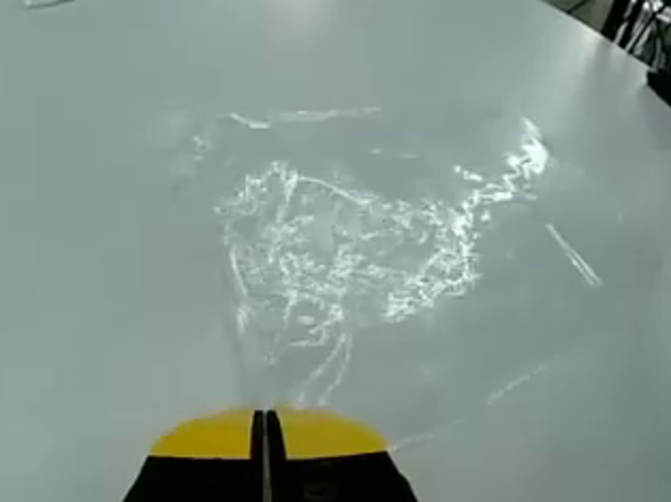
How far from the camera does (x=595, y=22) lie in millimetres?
1714

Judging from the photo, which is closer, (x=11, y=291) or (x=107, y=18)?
(x=11, y=291)

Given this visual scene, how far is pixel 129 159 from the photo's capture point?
0.196 m

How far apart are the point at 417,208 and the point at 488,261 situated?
1.65 inches

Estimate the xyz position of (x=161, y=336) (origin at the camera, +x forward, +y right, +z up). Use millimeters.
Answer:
(144, -57, -30)

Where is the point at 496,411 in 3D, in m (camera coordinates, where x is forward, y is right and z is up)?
(0.152, 0.060, -0.058)

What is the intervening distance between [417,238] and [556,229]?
0.288ft

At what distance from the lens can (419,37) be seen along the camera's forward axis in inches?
14.42

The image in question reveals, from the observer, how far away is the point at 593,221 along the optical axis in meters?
0.239

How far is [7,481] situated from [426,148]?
0.245 metres

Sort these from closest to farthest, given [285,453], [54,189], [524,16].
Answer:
1. [285,453]
2. [54,189]
3. [524,16]

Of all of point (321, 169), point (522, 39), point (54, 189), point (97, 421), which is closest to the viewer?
point (97, 421)

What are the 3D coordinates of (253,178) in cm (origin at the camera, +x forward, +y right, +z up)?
(20.5, -3.7, 3.3)

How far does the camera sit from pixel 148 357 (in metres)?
0.138

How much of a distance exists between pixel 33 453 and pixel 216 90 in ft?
0.701

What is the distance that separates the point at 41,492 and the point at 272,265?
11.6 cm

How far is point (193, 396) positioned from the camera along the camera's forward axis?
13.4 centimetres

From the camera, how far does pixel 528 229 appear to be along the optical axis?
0.724 feet

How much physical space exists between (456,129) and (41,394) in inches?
10.10

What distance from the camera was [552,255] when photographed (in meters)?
0.212

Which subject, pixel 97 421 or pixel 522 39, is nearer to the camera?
pixel 97 421

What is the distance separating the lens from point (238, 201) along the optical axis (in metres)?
0.193
